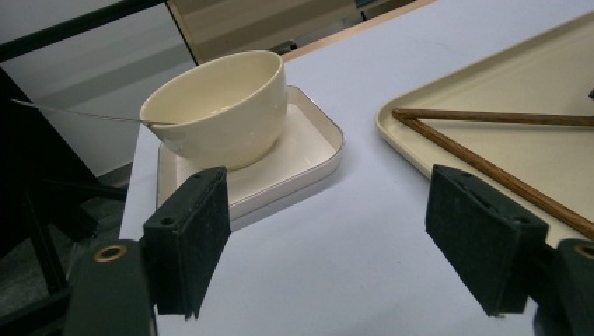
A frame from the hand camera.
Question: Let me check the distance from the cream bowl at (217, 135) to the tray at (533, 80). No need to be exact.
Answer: Approximately 25 cm.

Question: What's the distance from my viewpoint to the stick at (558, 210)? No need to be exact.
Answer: Approximately 15 cm.

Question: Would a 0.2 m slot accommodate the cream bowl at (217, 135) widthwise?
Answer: Yes.

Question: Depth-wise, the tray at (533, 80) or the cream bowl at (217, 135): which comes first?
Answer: The cream bowl.

